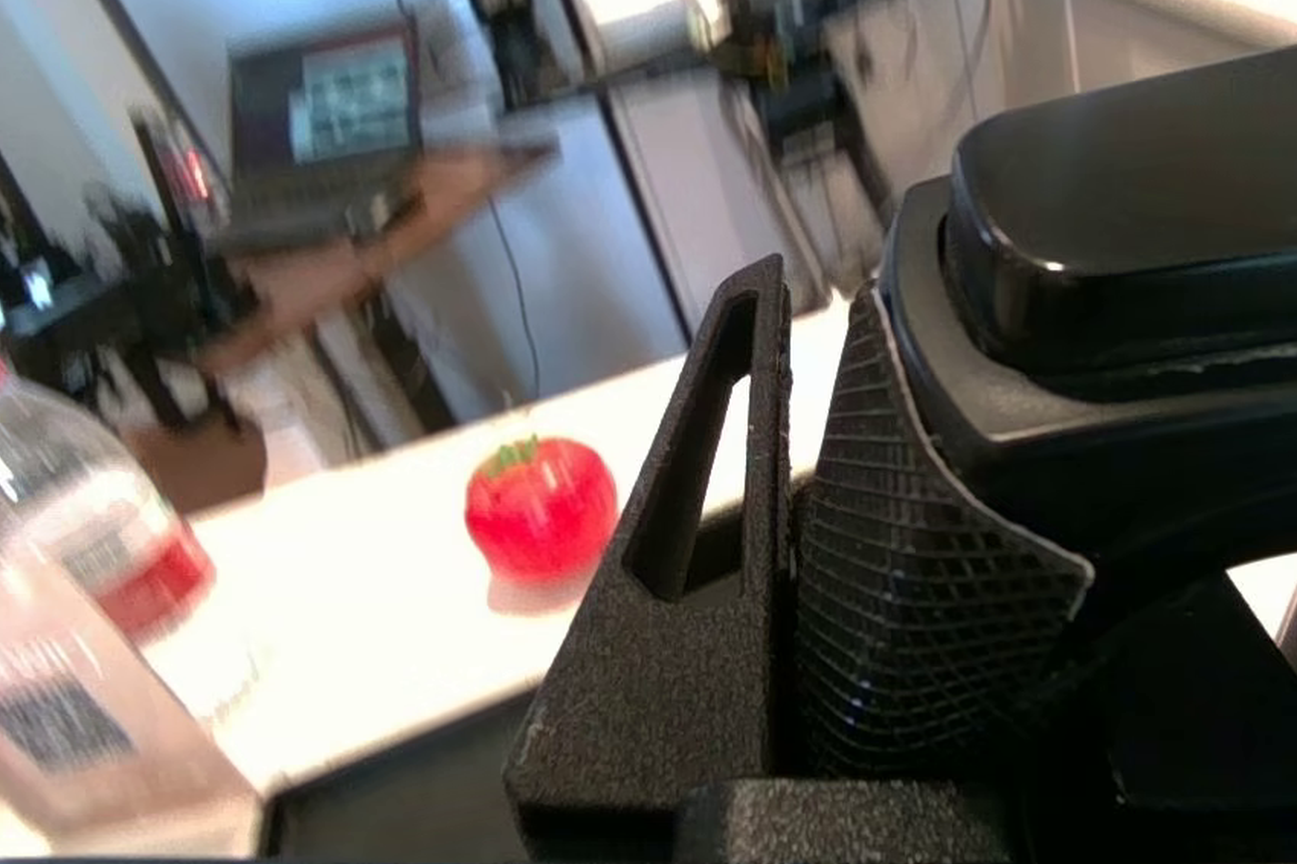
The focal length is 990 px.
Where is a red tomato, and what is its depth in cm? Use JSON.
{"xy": [542, 506], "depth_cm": 48.4}
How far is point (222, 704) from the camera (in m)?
0.480
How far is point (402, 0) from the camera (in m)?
1.402
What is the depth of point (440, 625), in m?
0.501
